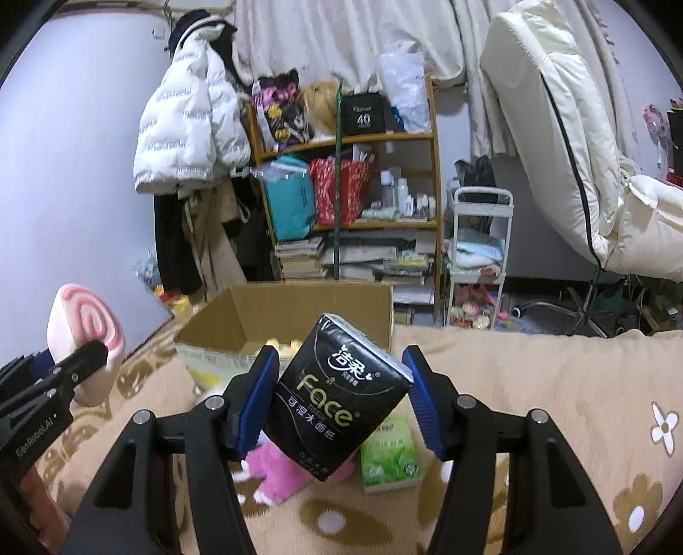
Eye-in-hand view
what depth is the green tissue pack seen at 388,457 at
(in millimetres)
I'd estimate 205 mm.
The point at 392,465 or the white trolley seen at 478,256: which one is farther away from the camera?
That would be the white trolley seen at 478,256.
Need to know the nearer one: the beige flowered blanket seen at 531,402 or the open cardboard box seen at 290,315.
The beige flowered blanket is closer.
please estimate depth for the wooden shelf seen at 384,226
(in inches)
Estimated at 37.4 in.
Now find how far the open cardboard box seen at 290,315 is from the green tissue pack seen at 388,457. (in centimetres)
roughly 23.8 cm
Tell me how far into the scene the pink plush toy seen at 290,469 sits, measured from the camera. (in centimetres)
Around 19.2 cm.
